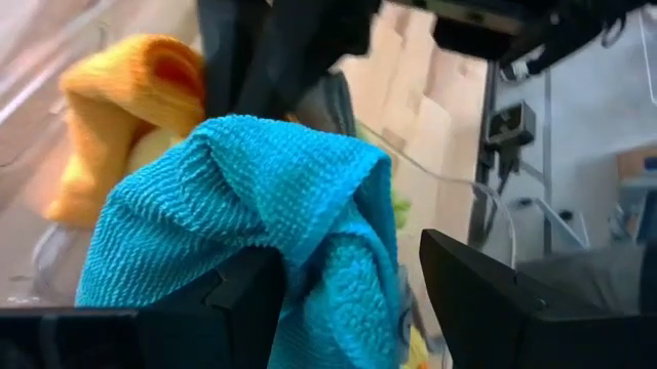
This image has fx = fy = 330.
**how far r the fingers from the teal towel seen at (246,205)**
4.0 cm

